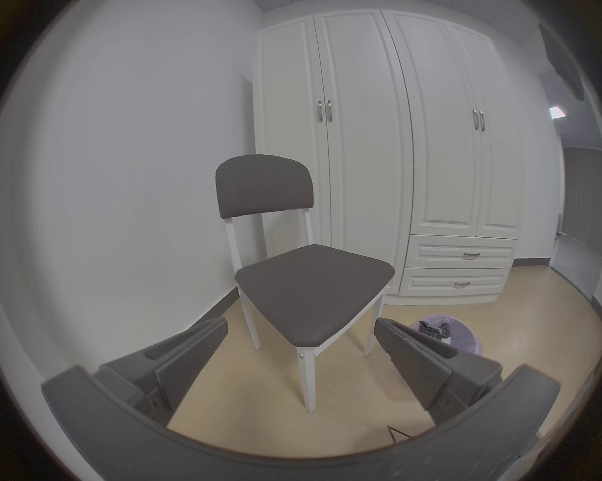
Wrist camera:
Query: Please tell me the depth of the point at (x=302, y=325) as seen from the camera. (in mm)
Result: It's 267 millimeters away.
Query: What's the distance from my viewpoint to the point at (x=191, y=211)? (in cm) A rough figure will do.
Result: About 68 centimeters from the camera.
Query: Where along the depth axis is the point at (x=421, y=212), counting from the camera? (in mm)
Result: The point at (x=421, y=212) sits about 663 millimeters away.
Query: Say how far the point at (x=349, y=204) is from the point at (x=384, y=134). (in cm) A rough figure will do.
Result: 38 centimeters
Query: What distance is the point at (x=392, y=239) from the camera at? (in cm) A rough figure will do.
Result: Roughly 75 centimeters.
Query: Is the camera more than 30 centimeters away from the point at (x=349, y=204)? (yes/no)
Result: yes
